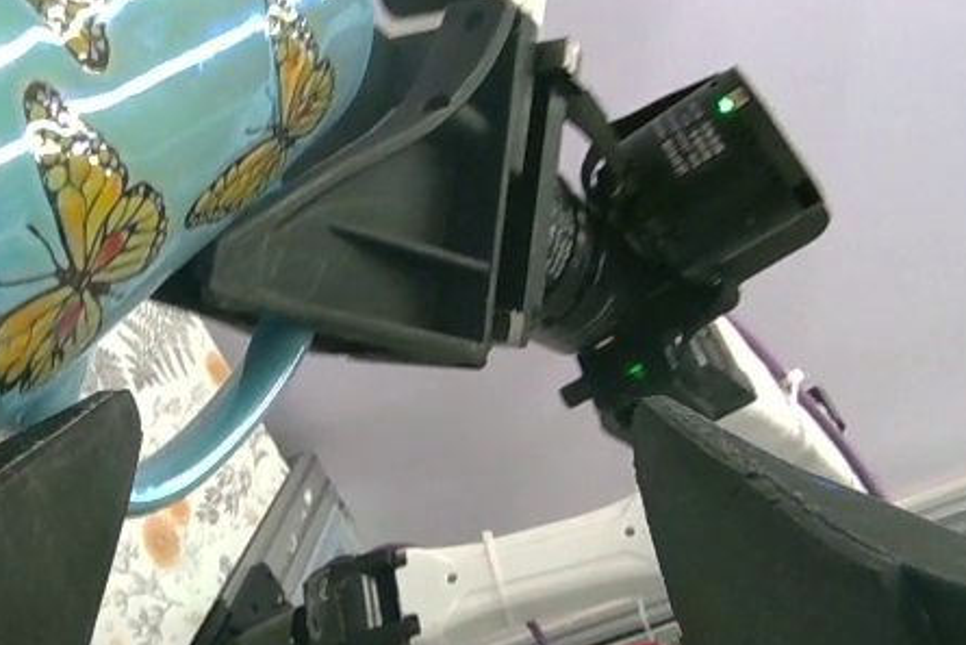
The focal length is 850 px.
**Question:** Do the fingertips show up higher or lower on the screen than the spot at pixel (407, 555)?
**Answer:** The fingertips are higher in the picture.

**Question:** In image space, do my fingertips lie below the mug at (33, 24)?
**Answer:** Yes.

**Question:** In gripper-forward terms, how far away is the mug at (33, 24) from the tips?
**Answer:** Something like 17 mm.

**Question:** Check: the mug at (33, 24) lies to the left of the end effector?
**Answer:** yes

